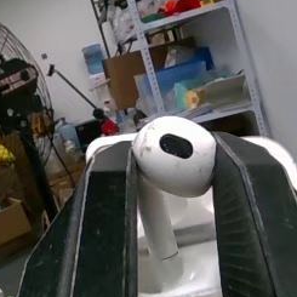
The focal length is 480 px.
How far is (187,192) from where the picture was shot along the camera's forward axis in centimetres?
9.2

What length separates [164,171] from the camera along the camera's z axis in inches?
3.53

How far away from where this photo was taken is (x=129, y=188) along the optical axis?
7.3cm

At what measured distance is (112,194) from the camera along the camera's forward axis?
2.80 inches

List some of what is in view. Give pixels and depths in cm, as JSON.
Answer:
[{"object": "earbuds", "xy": [173, 158], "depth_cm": 8.9}]

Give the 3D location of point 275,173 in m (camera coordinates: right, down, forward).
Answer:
(0.020, 0.004, 0.074)

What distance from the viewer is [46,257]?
64 mm

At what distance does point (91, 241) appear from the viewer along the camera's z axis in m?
0.064

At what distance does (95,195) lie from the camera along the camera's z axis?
0.234 ft

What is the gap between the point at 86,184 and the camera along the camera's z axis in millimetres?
74
